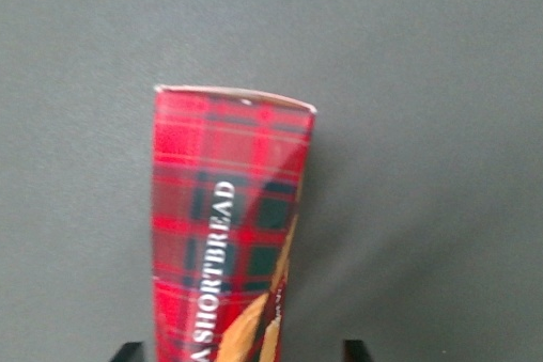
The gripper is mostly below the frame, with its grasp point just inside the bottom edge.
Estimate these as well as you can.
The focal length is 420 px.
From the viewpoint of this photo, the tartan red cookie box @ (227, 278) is 4.1 inches away.
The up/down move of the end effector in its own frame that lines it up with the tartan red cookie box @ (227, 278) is 1.8 inches up.
